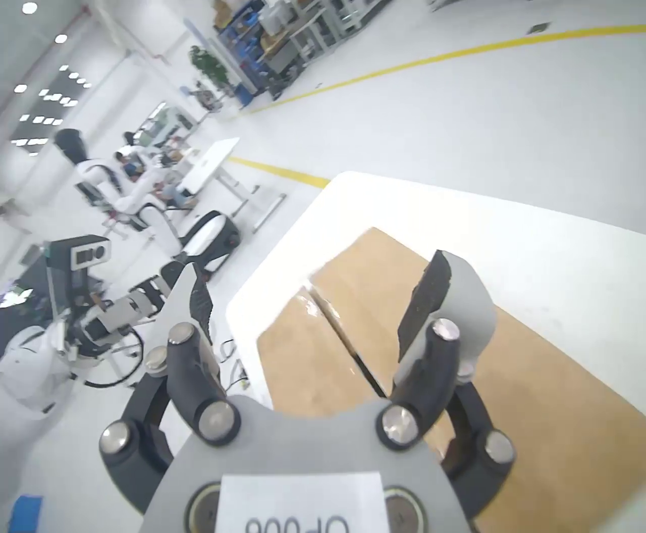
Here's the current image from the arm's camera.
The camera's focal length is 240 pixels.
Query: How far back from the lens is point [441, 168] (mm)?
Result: 1335 mm
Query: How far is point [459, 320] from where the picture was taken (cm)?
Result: 7.8 cm
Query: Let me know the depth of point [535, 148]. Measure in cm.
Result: 105.3 cm
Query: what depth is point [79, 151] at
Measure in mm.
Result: 1618 mm
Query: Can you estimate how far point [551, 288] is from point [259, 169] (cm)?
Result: 317.1 cm
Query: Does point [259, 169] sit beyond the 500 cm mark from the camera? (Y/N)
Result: N
